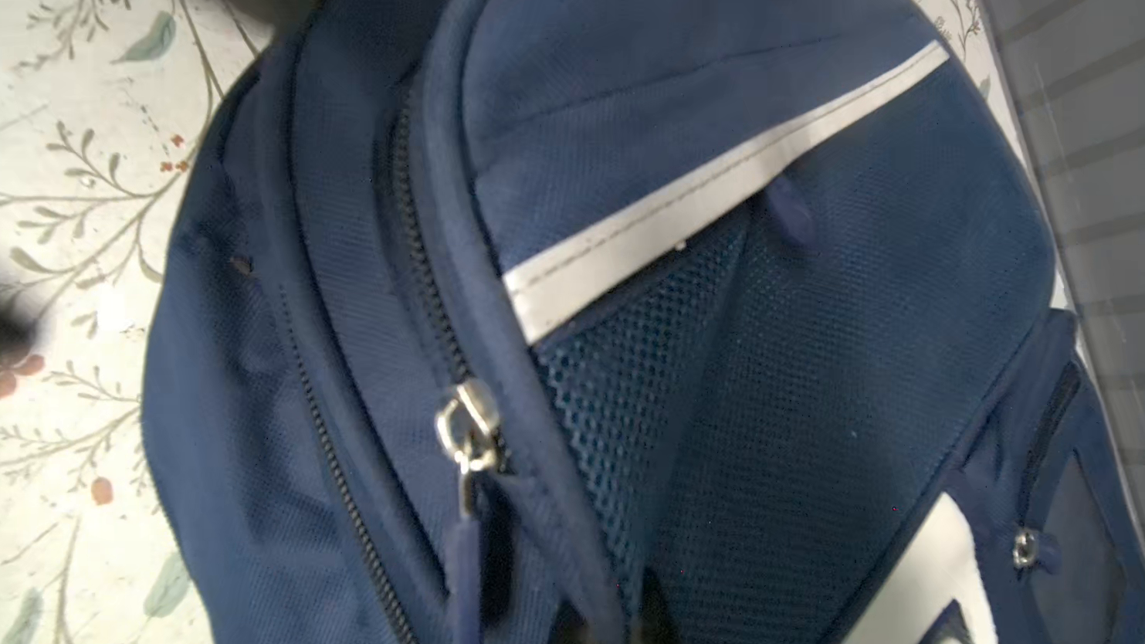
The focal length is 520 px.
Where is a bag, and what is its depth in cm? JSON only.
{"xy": [610, 208], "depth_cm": 8.6}
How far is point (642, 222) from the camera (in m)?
0.09
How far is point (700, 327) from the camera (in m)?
0.10
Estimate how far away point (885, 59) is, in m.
0.18
